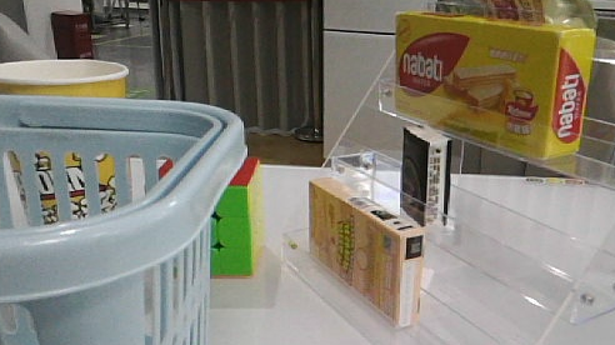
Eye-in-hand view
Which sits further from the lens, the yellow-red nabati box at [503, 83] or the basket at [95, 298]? the yellow-red nabati box
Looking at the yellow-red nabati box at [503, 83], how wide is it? 3.7 inches
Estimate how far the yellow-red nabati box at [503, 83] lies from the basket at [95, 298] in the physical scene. 13.7 inches
